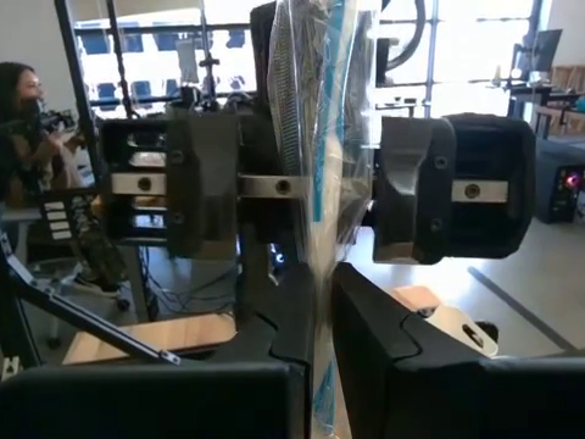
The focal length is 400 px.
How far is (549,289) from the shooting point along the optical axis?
7.664 ft

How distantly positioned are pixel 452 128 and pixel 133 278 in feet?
5.53

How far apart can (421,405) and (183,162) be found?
0.13 meters

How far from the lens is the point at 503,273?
8.255 feet

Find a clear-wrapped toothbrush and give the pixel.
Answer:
(316, 145)

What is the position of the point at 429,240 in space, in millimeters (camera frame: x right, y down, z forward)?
(53, 8, 155)

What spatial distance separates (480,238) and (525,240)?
320.1 centimetres

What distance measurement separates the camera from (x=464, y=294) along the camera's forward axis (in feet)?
7.66

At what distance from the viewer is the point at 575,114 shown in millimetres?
3096

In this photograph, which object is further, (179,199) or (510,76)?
(510,76)

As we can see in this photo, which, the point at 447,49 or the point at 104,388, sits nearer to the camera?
the point at 104,388

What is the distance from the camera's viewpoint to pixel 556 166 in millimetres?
3002

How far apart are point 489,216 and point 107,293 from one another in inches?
86.32

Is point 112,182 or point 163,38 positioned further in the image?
point 163,38

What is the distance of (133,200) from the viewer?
180mm

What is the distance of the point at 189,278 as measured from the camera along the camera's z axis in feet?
7.53

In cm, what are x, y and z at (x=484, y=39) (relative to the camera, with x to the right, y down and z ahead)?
(182.6, -171.0, 374.0)

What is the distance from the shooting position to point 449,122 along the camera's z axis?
154mm
